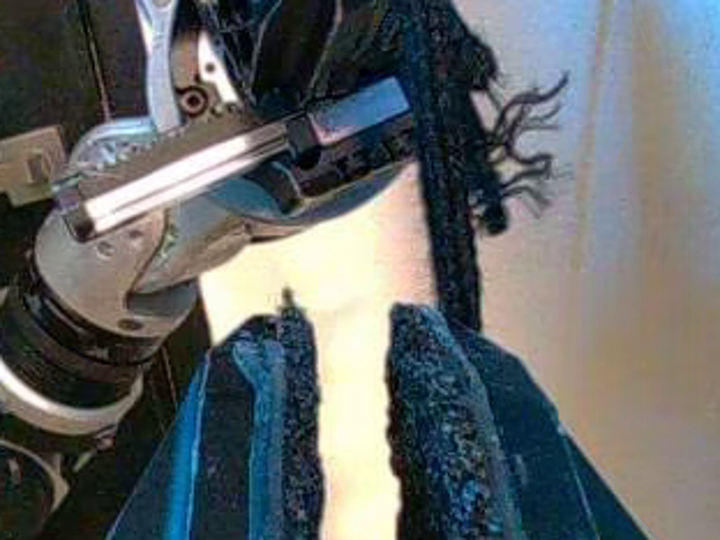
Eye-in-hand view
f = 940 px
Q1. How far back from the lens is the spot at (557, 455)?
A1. ~8.2 centimeters

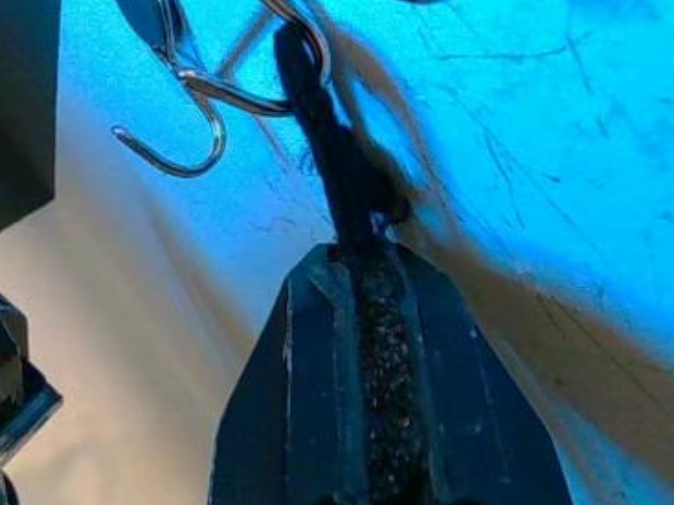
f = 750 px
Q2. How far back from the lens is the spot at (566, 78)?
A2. ~7.1 centimeters

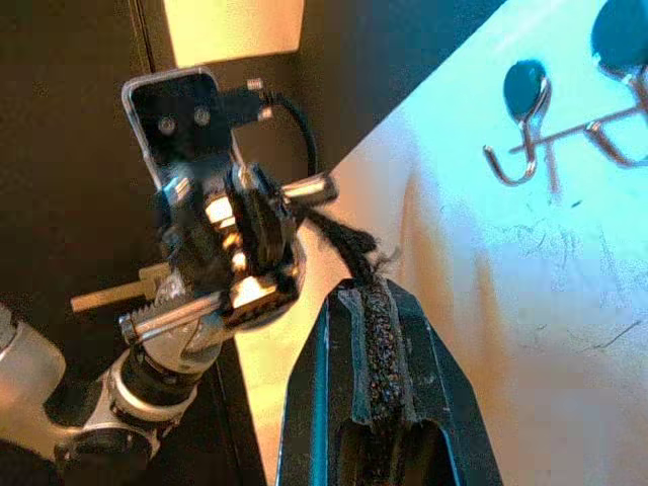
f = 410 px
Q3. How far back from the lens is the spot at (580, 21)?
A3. ~12.1 centimeters

